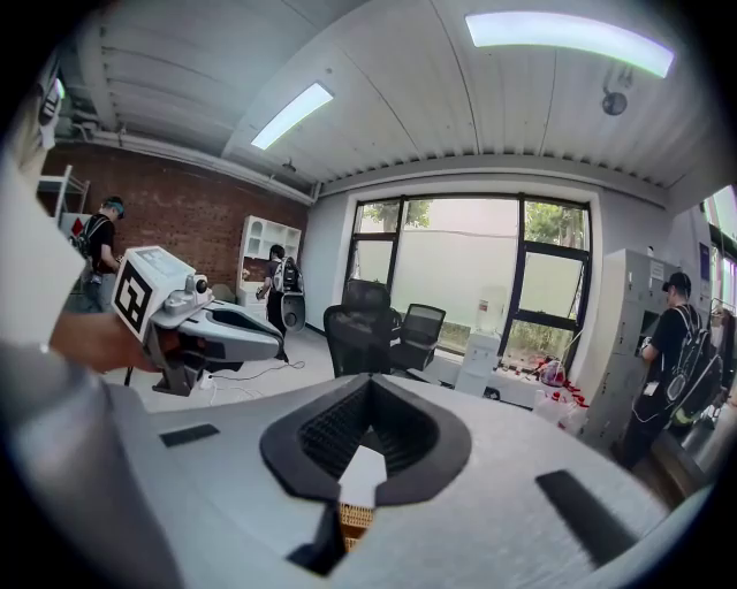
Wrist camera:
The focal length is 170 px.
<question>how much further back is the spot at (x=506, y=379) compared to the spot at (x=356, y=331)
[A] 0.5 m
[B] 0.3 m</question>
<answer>A</answer>
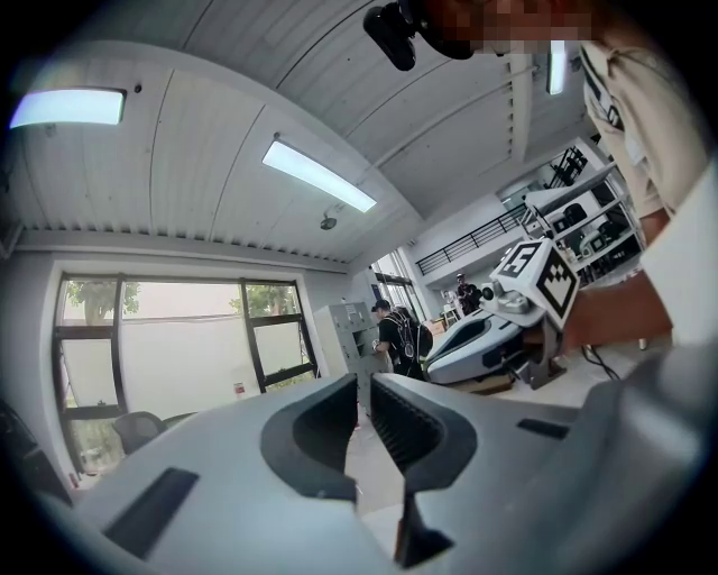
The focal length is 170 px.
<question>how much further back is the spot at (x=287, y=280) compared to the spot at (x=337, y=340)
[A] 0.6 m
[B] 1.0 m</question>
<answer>A</answer>
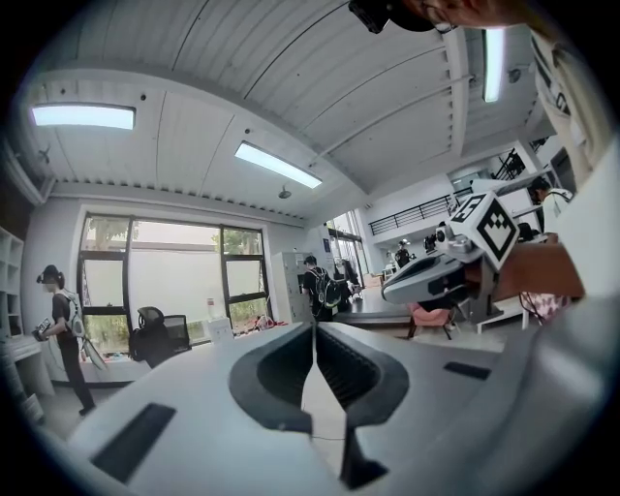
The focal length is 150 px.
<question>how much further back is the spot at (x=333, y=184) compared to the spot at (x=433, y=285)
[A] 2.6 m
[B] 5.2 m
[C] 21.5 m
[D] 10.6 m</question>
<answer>A</answer>
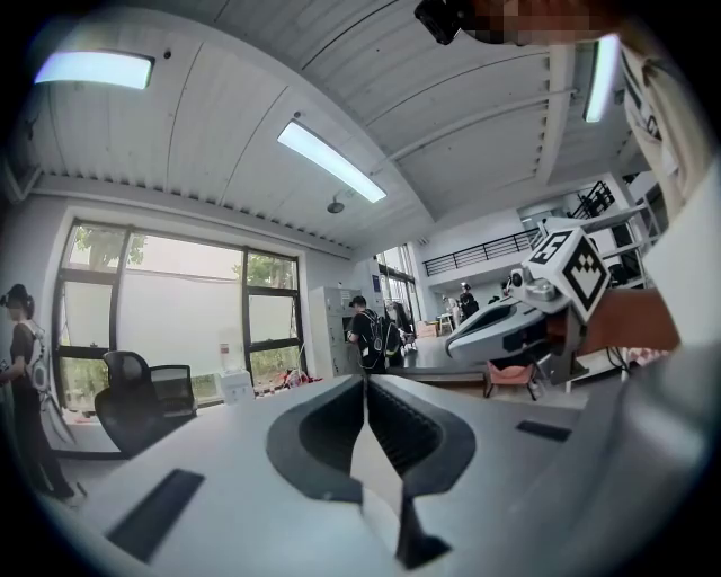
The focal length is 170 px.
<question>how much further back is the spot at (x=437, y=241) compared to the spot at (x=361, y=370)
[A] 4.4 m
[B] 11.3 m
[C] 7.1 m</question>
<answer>A</answer>
